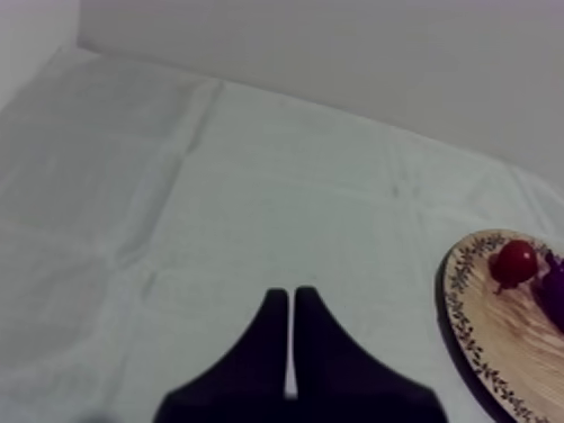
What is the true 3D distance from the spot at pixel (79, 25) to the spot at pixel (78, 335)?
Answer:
21.4 inches
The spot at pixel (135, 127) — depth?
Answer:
19.7 inches
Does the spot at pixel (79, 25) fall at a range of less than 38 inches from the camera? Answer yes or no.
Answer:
yes
